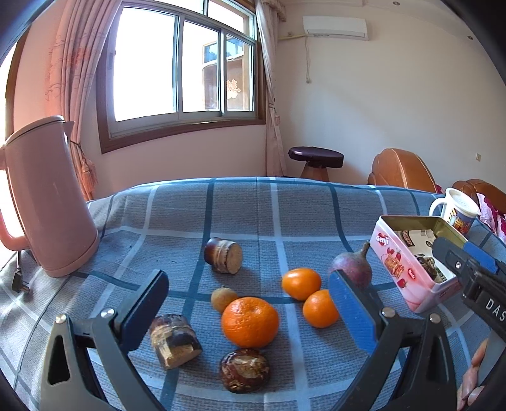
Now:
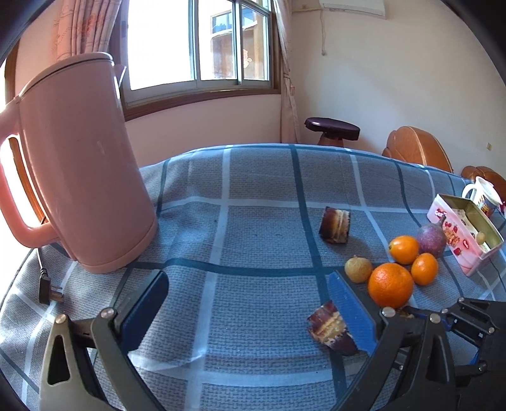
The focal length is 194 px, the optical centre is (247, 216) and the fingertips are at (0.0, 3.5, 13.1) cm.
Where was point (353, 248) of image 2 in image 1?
[239, 279]
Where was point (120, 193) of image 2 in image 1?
[67, 220]
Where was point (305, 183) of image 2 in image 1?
[215, 215]
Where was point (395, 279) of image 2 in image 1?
[243, 316]
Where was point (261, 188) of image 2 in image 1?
[172, 220]
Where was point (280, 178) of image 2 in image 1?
[192, 211]
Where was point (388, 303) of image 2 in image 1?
[234, 340]
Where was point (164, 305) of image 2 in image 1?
[75, 298]
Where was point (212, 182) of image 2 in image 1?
[139, 214]
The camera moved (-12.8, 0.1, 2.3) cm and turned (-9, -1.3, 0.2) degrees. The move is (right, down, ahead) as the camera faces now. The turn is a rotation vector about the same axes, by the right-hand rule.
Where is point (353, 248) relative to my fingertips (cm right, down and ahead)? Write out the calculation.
Match in image 1: (239, 279)
Lens distortion: too large to triangulate
Depth ≈ 20.1 cm
Right of the camera ≈ 12.4 cm
Down from the camera ≈ 3.8 cm
From the fingertips = (right, down, depth) − fingertips = (12.4, 3.8, 20.1) − (0.0, 3.5, 13.1) = (12.4, 0.3, 7.0) cm
Between the fingers? no
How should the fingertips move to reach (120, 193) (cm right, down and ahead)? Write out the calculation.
Match in image 1: (67, 220)
Lens distortion: too large to triangulate
Depth ≈ 17.3 cm
Right of the camera ≈ -13.6 cm
Down from the camera ≈ -2.5 cm
From the fingertips = (right, down, depth) − fingertips = (-13.6, -2.5, 17.3) − (0.0, 3.5, 13.1) = (-13.6, -6.0, 4.2) cm
Between the fingers? no
